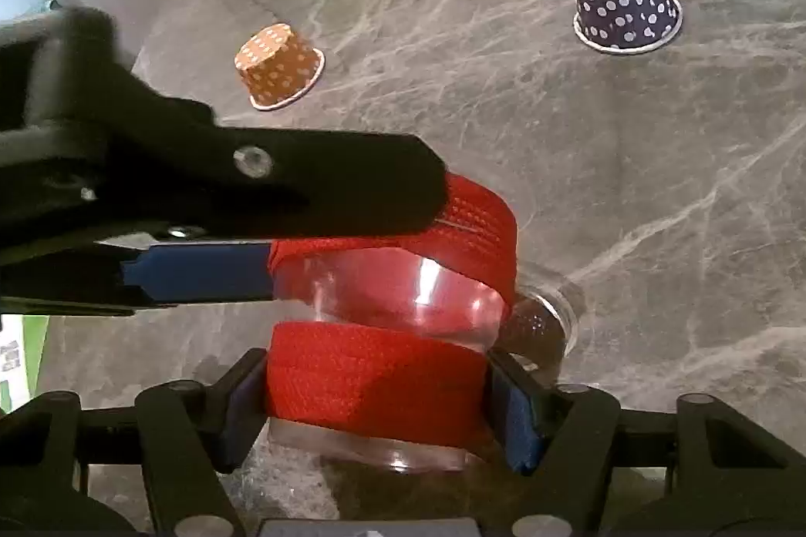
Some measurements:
> Determine whether the orange dotted cup at pixel <278, 64> is narrower than 0.03 m.
[A] No
[B] Yes
[A]
